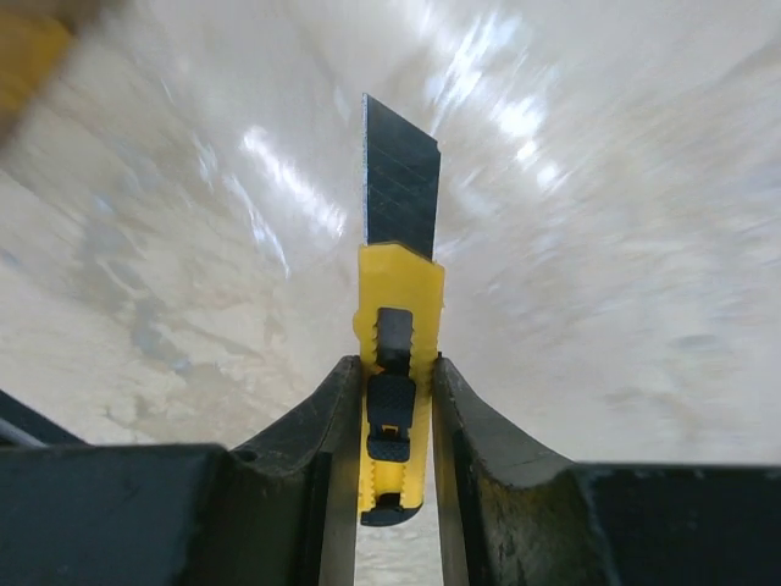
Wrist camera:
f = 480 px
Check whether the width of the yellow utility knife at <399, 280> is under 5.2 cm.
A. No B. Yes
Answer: B
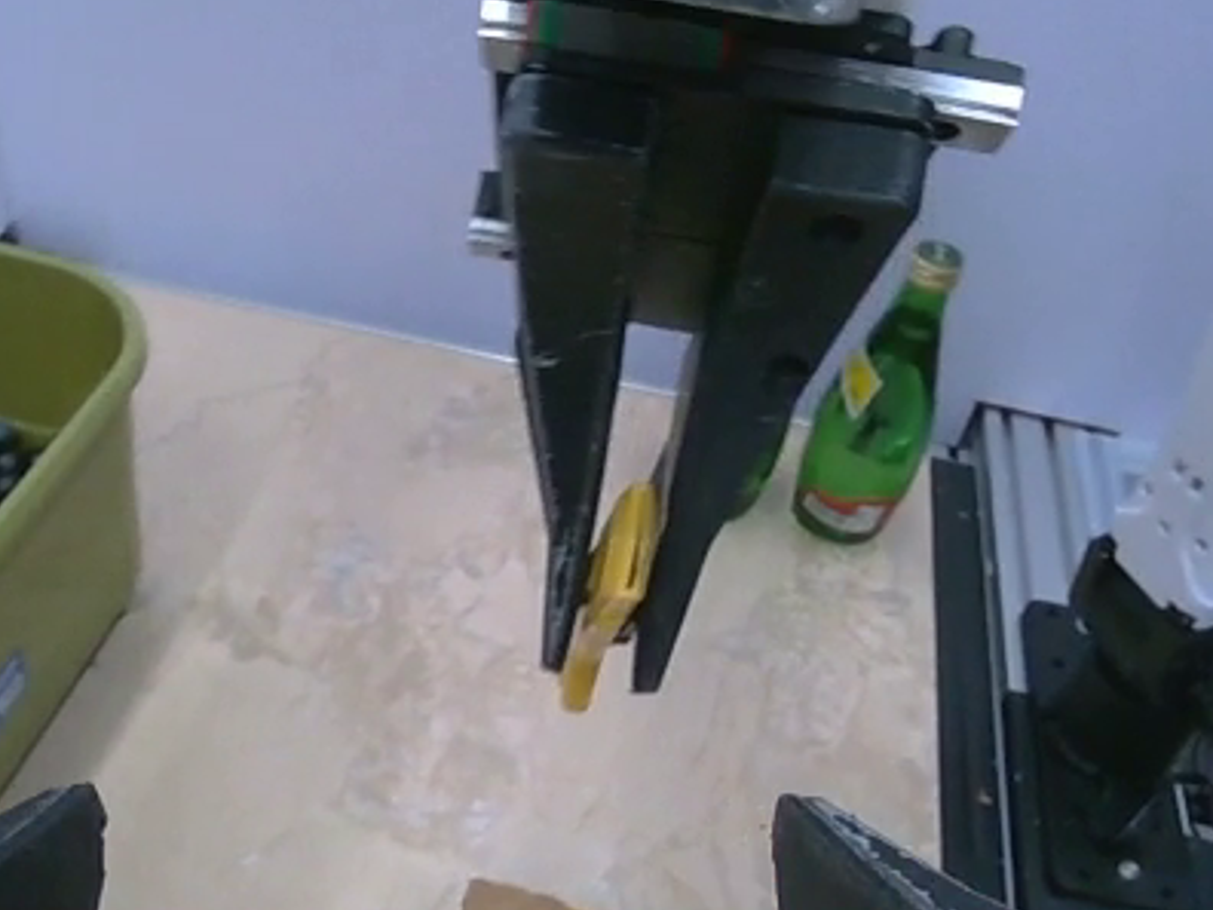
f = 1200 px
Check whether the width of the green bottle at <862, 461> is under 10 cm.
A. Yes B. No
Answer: A
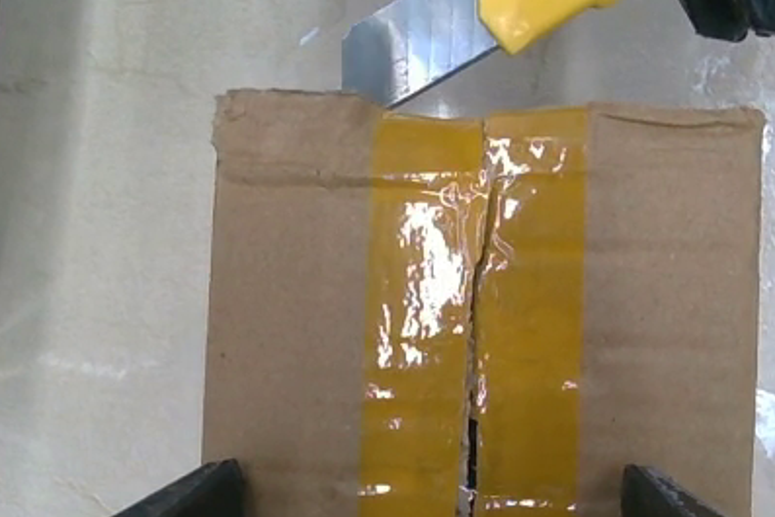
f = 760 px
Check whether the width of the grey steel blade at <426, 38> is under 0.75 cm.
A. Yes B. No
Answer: B
